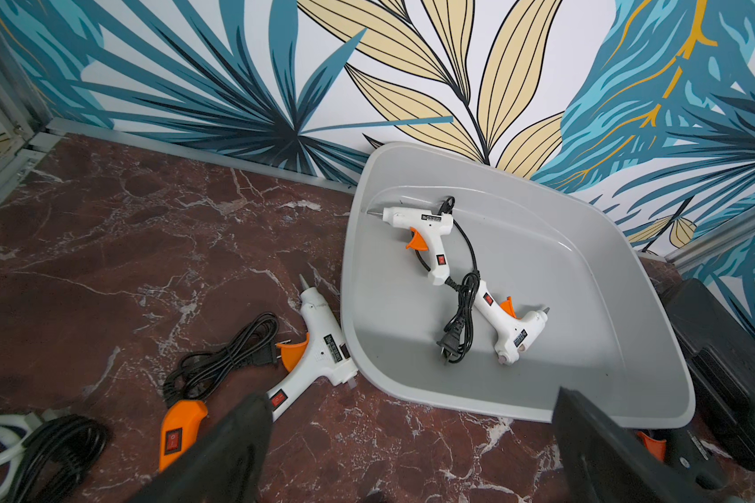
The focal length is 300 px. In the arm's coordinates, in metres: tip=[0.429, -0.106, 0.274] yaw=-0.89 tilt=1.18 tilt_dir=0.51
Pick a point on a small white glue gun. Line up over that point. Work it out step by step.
Small white glue gun: at (429, 225)
Where the gripper would land: (308, 461)
Gap right in the image ≈ 0.107 m
Gap up in the image ≈ 0.257 m
Image right, in the arm's axes = (cos(yaw), sin(yaw)) = (cos(-0.89), sin(-0.89)) = (0.629, -0.777)
Image up, in the arm's axes = (-sin(yaw), cos(yaw)) = (0.777, 0.629)
Move = gap right × image right + gap up × image up = 0.107 × (0.629, -0.777) + 0.257 × (0.777, 0.629) = (0.267, 0.079) m
Target = tip + move = (0.429, -0.106) + (0.267, 0.079) = (0.696, -0.027) m
Length of the move = √(0.267² + 0.079²) = 0.278 m
Lined up before the move (within 0.02 m)? 0.278 ≥ 0.02, so no
